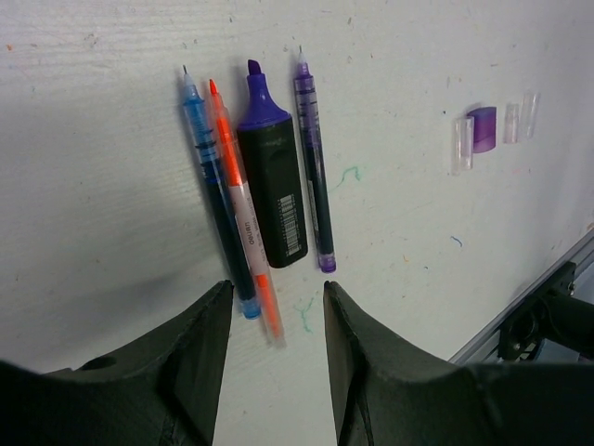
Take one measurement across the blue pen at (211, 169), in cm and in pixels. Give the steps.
Actual size ≈ 12.4 cm
Opposite edges: (183, 66), (252, 318)
Size in the image = √((252 − 183)² + (318 − 66)²) = 261 px
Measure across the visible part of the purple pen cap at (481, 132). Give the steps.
Actual size ≈ 3.4 cm
Opposite edges: (481, 108), (481, 152)
Size in the image = 152 − 108 = 44 px
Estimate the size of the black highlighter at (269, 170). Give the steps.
Actual size ≈ 9.9 cm
Opposite edges: (256, 61), (282, 267)
Size in the image = √((282 − 256)² + (267 − 61)²) = 208 px
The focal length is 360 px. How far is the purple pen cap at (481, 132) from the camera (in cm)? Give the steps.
Distance = focal length × actual size / size in the image = 360 × 3.4 / 44 = 27.8 cm
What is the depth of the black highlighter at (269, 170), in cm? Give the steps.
Distance = focal length × actual size / size in the image = 360 × 9.9 / 208 = 17.1 cm
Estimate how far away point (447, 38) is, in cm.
24.2
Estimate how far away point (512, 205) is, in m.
0.370
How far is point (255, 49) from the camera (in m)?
0.163
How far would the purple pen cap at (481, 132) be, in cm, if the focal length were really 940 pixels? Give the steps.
Distance = focal length × actual size / size in the image = 940 × 3.4 / 44 = 72.6 cm
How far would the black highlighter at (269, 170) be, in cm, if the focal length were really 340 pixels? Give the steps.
Distance = focal length × actual size / size in the image = 340 × 9.9 / 208 = 16.2 cm
